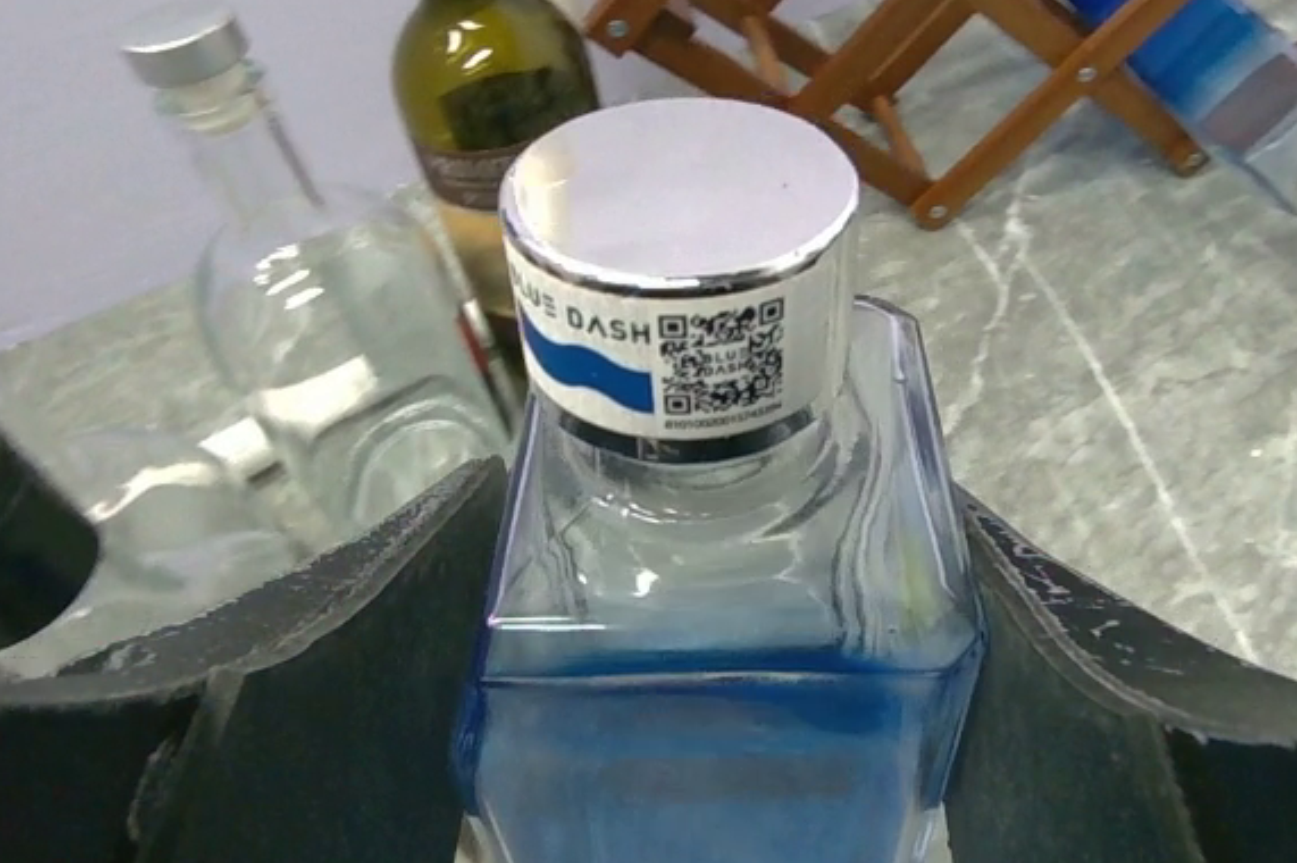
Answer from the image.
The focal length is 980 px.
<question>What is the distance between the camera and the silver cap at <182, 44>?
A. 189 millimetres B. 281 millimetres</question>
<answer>B</answer>
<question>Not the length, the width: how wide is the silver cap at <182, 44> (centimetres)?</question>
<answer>3.2 centimetres</answer>
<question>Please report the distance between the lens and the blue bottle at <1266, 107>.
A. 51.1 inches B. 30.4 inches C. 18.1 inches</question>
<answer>C</answer>
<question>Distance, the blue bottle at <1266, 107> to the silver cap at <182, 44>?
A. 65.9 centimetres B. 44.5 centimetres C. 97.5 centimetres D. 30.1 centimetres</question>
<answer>B</answer>
